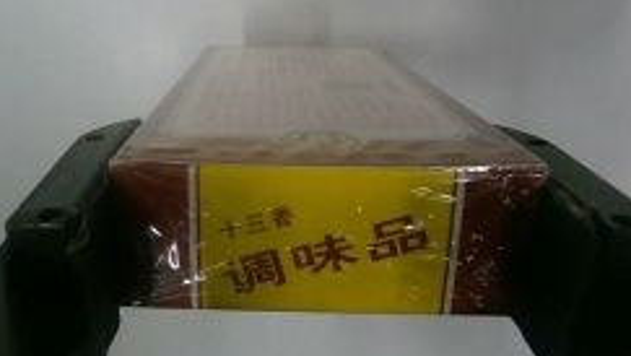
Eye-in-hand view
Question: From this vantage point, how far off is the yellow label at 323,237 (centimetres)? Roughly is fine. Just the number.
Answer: 7

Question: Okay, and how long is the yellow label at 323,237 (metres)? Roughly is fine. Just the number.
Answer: 0.03

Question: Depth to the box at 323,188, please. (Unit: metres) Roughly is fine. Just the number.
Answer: 0.07

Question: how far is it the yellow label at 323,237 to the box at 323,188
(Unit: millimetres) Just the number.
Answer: 6

